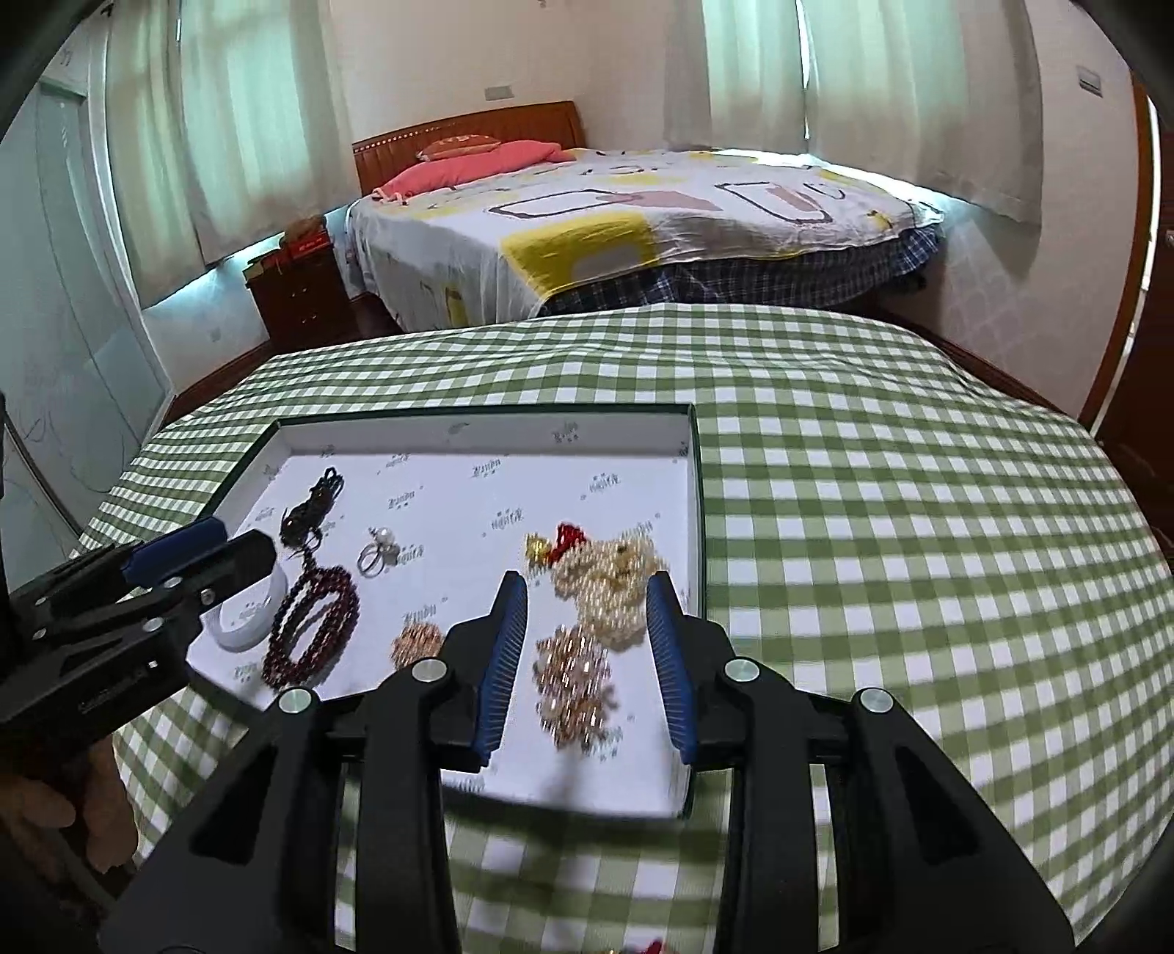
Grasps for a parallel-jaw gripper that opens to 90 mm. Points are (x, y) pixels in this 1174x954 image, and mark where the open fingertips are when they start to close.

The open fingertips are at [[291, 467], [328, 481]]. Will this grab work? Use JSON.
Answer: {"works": false, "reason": "misses"}

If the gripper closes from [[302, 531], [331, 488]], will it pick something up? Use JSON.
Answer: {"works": false, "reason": "too_narrow"}

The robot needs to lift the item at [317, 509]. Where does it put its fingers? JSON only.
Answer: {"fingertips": [[299, 494], [333, 533]]}

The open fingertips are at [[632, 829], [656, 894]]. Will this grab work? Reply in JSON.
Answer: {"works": false, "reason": "misses"}

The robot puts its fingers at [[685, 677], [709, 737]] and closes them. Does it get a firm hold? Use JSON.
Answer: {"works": false, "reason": "misses"}

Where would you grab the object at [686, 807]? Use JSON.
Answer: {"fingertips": [[646, 798], [717, 800]]}

